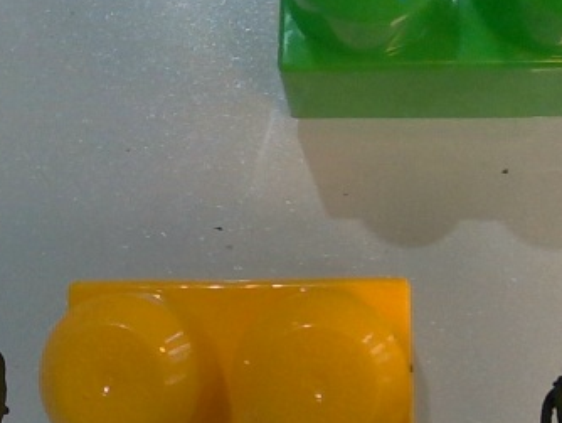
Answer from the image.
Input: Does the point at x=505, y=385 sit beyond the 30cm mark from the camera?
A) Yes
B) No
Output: B
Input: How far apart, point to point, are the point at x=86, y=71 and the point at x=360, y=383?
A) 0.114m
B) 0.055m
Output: A
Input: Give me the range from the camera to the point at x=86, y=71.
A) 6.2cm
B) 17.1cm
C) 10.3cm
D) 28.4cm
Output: B
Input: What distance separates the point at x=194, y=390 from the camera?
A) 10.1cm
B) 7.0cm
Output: A
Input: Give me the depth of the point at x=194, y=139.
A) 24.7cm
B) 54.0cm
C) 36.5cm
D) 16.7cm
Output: D
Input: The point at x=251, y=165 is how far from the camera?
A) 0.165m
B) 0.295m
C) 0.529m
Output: A
